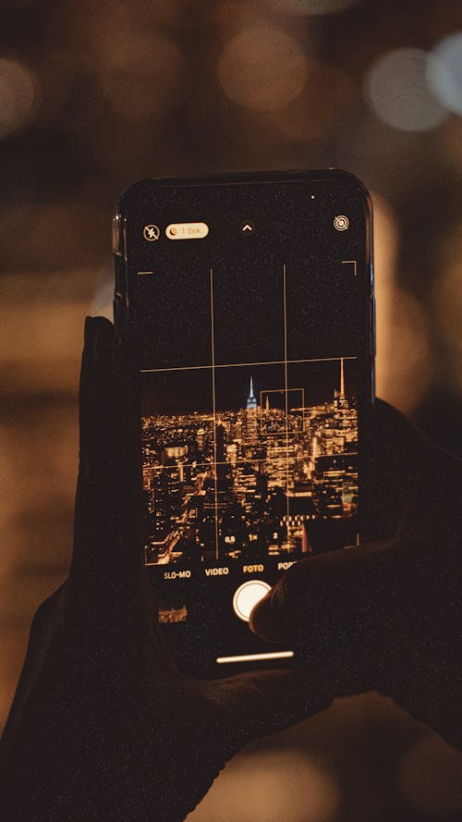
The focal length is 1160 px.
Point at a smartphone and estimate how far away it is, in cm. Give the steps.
Position in the image: (243, 387)
Endpoints: (228, 672), (258, 173)
Span in pixels = sqrt((258 - 228)**2 + (672 - 173)**2) = 500 px
Real span ~ 14.6 cm
Depth = focal length * real span / span in pixels = 1160 * 14.6 / 500 = 33.9 cm
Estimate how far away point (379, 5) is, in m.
0.382
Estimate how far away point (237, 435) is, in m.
0.341
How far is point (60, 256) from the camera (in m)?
0.379
